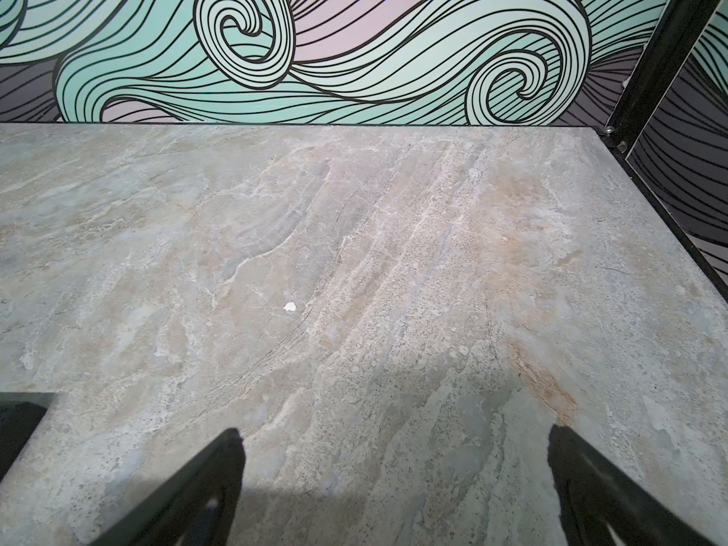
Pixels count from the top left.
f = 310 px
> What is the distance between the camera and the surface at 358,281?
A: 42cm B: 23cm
B: 23cm
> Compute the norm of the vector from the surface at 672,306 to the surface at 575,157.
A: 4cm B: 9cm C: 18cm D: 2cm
C: 18cm
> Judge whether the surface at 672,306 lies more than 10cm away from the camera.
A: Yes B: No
A: Yes
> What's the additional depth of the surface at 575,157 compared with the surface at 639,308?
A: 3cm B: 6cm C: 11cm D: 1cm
C: 11cm
